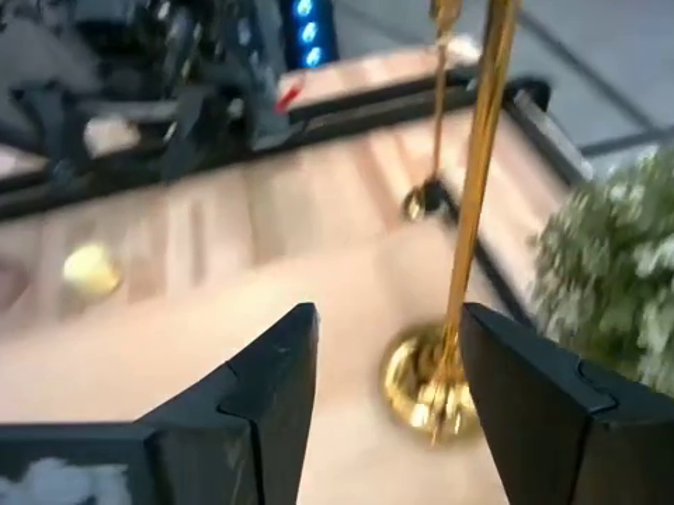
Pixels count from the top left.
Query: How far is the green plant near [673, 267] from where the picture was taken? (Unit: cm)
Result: 21.1 cm
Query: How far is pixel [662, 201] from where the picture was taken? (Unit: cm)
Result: 22.5 cm
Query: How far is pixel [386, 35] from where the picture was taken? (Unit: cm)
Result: 223.6 cm
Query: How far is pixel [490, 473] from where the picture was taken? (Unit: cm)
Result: 20.5 cm
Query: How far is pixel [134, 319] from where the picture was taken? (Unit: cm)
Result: 28.6 cm
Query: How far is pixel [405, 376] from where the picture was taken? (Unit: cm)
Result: 23.4 cm
